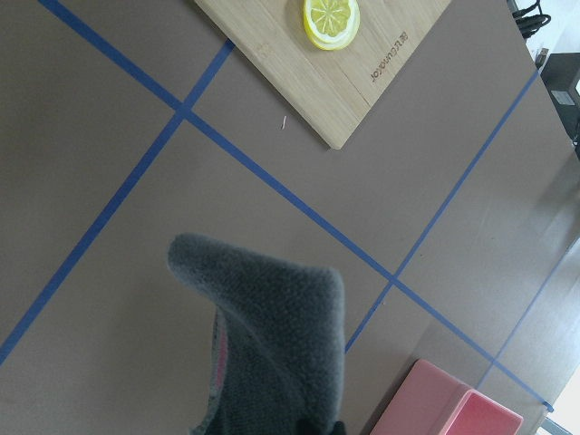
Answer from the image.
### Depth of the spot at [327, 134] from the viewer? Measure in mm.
481

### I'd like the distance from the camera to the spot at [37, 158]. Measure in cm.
35.7

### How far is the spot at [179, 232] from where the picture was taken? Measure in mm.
440

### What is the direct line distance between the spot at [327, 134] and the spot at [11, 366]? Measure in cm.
39.5

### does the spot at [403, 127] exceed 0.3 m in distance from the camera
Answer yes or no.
Yes.

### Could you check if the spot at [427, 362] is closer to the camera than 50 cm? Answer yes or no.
No.

